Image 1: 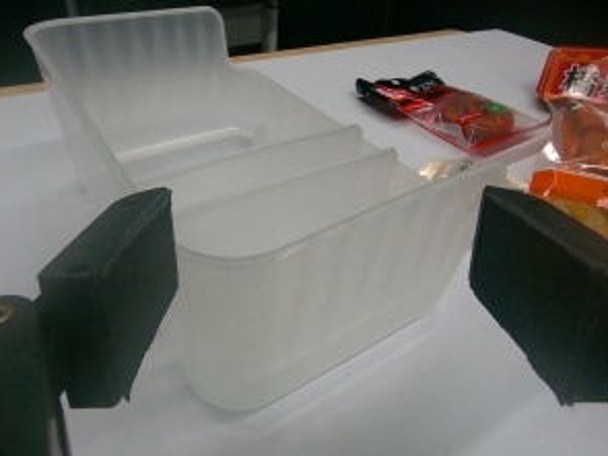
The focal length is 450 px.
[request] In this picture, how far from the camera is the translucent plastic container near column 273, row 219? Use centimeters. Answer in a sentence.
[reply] The depth is 21.5 cm.
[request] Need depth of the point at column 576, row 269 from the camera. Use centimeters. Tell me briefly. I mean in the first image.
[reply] 7.5 cm.
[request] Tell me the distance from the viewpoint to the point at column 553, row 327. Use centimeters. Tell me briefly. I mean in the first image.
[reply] Maybe 8.0 cm.
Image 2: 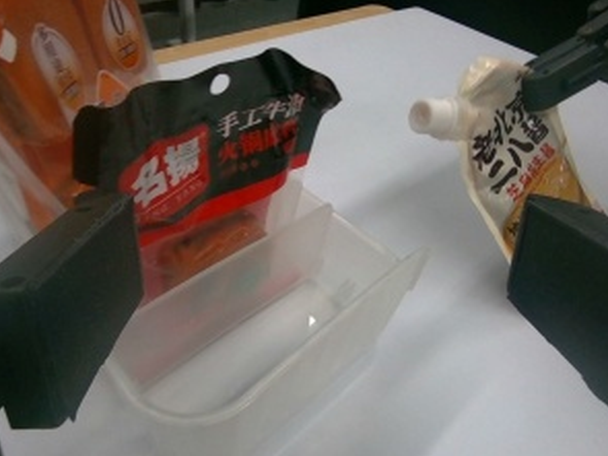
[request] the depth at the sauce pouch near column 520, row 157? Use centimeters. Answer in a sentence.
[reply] The sauce pouch near column 520, row 157 sits about 26.7 cm away.
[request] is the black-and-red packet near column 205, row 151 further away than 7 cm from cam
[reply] Yes
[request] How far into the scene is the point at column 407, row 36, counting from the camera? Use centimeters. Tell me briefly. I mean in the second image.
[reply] Roughly 60.7 cm.
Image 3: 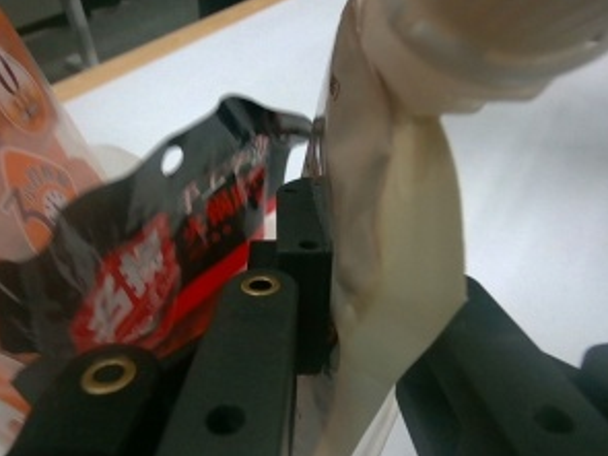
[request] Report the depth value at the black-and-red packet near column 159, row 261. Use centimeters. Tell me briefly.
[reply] 13.2 cm, roughly.
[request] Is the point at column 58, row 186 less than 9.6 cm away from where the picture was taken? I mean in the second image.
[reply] No
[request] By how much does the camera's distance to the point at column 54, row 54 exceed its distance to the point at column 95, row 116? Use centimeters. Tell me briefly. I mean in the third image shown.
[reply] Around 147.6 cm, I think.
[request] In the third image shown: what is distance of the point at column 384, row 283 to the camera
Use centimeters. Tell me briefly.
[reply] Estimated at 6.8 cm.
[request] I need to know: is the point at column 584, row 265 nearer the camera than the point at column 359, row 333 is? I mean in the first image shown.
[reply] Yes
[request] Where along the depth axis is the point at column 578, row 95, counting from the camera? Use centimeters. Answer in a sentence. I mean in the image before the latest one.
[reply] The point at column 578, row 95 sits about 52.4 cm away.
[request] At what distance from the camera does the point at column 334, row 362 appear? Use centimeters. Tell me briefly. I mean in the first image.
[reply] Around 18.7 cm.
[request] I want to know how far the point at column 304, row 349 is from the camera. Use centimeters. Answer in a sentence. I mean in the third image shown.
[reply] That's 8.7 cm.
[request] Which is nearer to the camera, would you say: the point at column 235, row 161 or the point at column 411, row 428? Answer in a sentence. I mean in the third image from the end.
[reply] It looks like the point at column 411, row 428 is nearer.
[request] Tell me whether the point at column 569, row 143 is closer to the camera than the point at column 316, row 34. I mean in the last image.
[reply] Yes
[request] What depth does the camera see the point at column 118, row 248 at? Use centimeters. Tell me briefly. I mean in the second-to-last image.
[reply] Estimated at 8.8 cm.
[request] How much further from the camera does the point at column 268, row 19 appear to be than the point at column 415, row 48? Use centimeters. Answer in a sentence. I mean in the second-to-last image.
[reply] That's about 179.0 cm.
